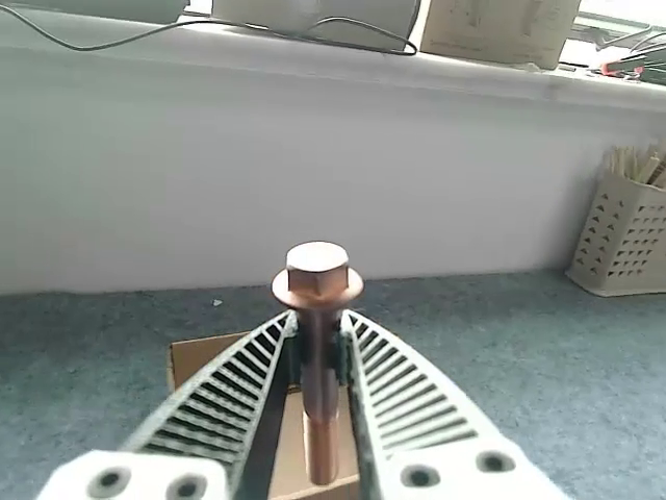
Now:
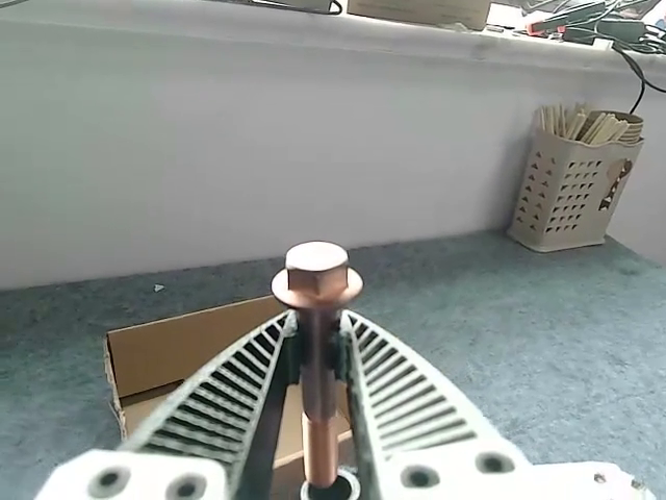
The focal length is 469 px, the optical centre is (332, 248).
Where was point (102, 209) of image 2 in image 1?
[175, 225]
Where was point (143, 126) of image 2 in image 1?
[218, 151]
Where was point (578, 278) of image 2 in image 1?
[639, 327]
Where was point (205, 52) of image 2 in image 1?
[281, 86]
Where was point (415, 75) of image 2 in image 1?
[481, 112]
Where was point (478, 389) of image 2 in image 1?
[523, 434]
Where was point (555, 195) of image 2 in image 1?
[620, 238]
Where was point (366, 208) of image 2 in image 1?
[422, 239]
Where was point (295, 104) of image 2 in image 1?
[360, 136]
